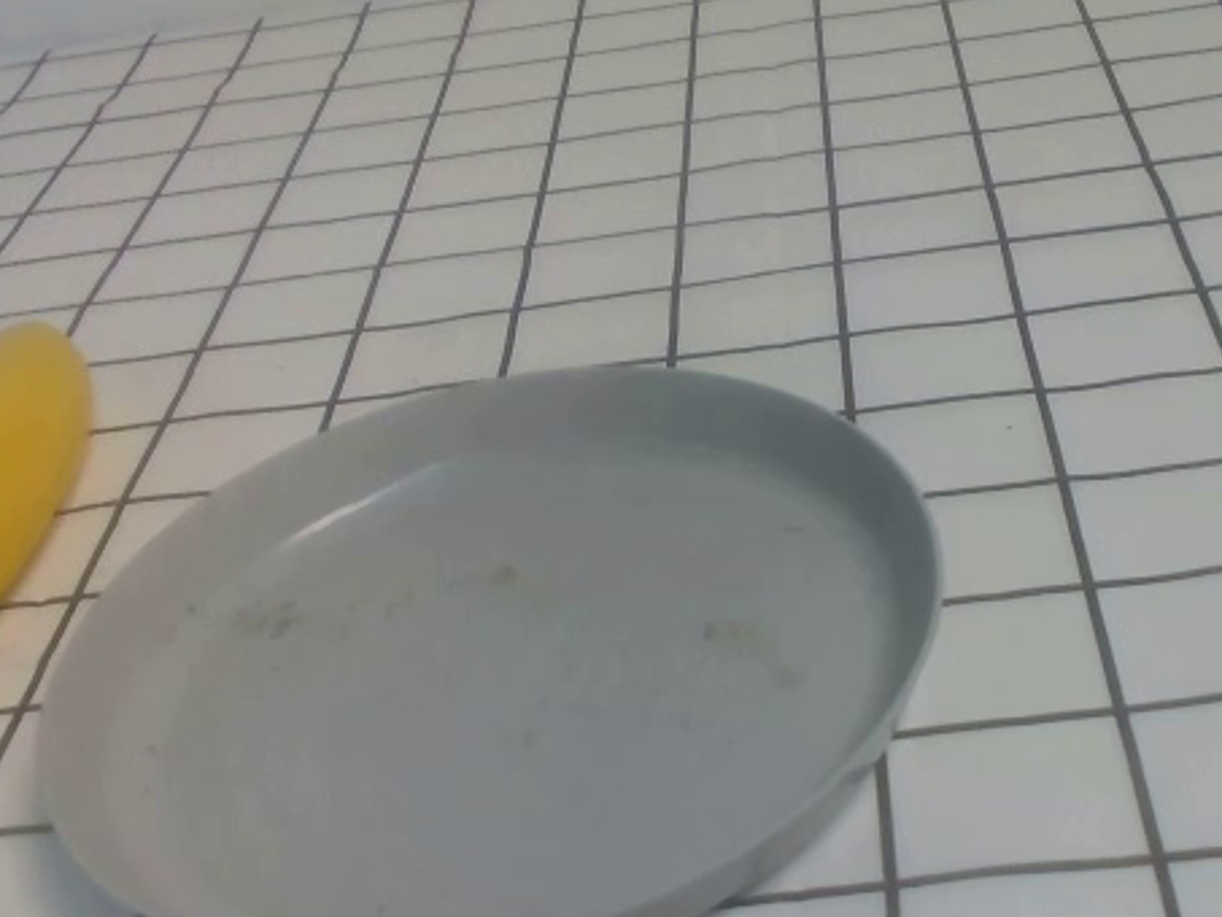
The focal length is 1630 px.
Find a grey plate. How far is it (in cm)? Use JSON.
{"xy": [508, 675], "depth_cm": 35.9}
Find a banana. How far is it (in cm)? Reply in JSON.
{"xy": [14, 405], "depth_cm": 43.2}
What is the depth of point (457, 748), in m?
0.344
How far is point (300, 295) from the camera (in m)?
0.511
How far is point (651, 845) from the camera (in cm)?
31.4
